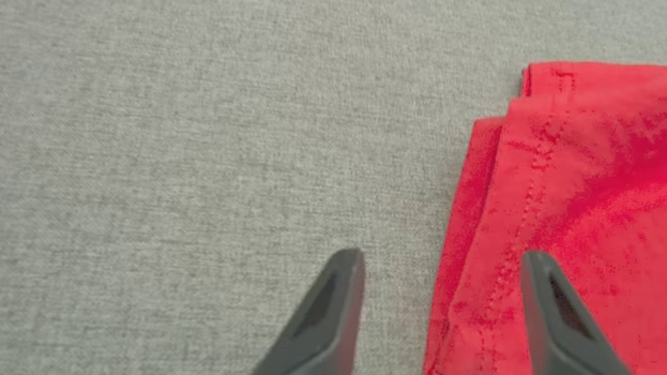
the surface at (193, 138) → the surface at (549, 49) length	15.6 cm
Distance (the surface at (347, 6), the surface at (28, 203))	13.7 cm
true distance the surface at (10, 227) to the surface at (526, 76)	17.4 cm
